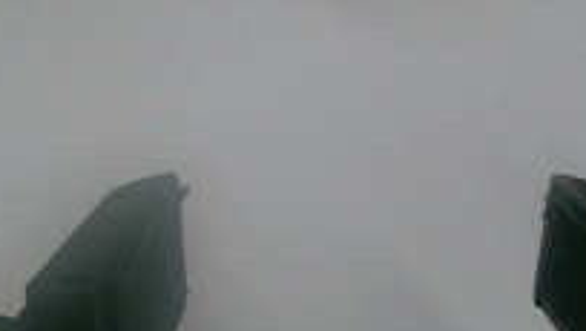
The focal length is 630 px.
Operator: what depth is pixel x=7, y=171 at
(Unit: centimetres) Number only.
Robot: 16.5
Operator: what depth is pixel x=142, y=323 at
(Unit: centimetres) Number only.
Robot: 8.1
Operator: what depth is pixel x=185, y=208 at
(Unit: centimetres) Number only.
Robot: 16.9
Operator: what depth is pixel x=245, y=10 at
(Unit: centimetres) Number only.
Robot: 24.6
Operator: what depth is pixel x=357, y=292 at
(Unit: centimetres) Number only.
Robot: 16.2
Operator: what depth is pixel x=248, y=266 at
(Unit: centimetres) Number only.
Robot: 16.1
